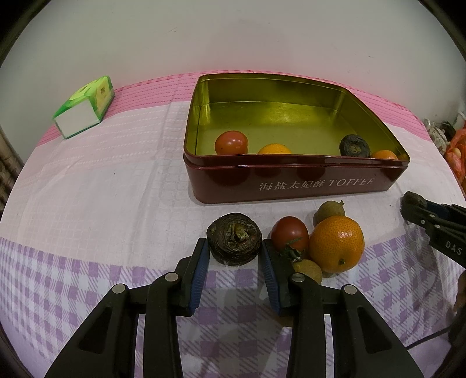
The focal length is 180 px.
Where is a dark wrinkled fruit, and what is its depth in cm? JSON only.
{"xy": [353, 146], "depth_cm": 16.0}
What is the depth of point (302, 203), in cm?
14.7
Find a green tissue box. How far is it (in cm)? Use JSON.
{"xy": [94, 106], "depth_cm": 20.9}
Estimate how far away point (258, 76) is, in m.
0.209
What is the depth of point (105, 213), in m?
0.139
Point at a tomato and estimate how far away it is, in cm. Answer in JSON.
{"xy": [232, 142], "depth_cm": 15.2}
